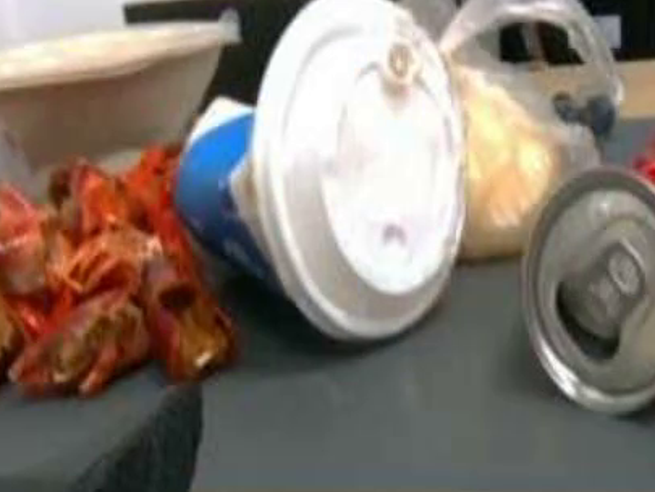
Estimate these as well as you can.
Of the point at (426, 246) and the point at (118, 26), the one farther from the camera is the point at (118, 26).
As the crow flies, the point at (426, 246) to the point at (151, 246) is 0.110m.
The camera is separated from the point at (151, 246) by 0.314m.
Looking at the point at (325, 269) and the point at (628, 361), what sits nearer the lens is the point at (628, 361).
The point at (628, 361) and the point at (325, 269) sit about 0.097m from each other.
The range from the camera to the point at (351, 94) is 0.254m.
